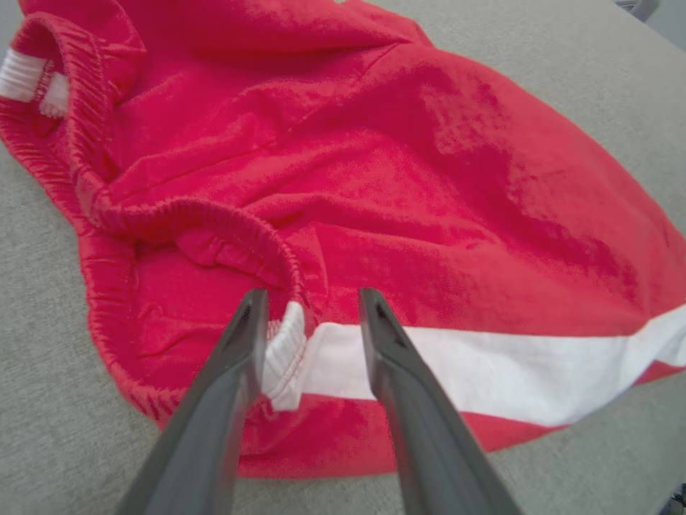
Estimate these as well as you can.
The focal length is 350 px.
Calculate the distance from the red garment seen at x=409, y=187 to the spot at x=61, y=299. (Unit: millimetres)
161 millimeters

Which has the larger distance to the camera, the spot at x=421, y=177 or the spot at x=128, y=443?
the spot at x=421, y=177

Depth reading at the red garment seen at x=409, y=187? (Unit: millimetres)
182 millimeters

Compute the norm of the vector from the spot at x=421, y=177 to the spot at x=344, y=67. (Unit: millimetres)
68 millimeters

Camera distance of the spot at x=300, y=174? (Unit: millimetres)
171 millimeters

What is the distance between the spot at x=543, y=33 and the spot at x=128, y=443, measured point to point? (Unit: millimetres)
438 millimeters

